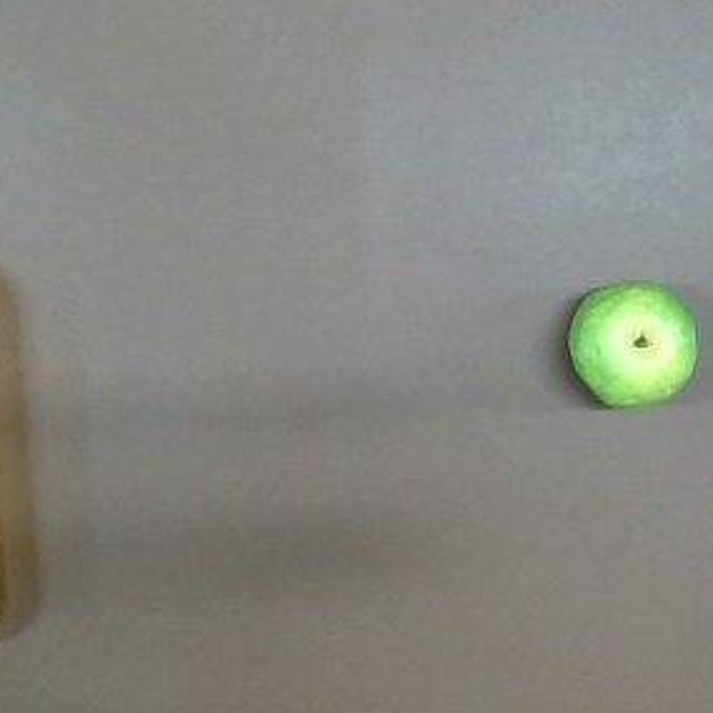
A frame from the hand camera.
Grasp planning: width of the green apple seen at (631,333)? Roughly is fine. Around 75 millimeters.
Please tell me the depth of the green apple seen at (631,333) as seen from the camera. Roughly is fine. Around 569 millimeters.
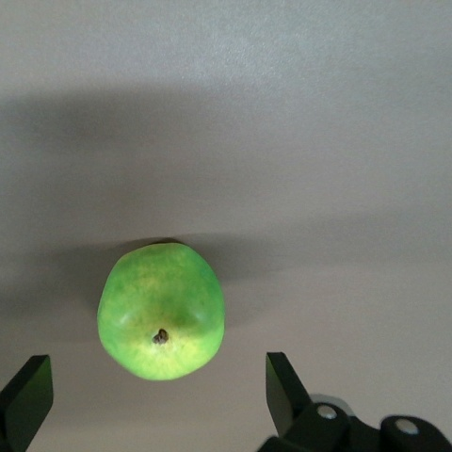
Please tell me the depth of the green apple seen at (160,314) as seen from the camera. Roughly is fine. Around 195 millimeters.
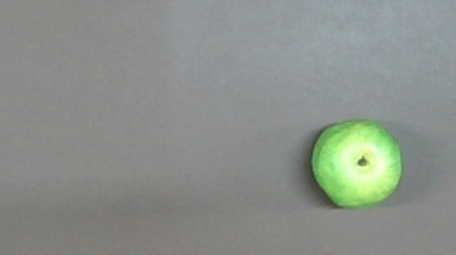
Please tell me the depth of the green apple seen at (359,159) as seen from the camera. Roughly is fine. Around 569 millimeters.
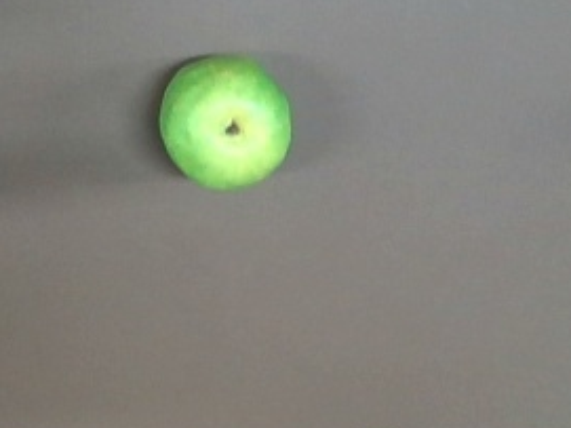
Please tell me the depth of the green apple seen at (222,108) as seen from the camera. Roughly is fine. Around 456 millimeters.
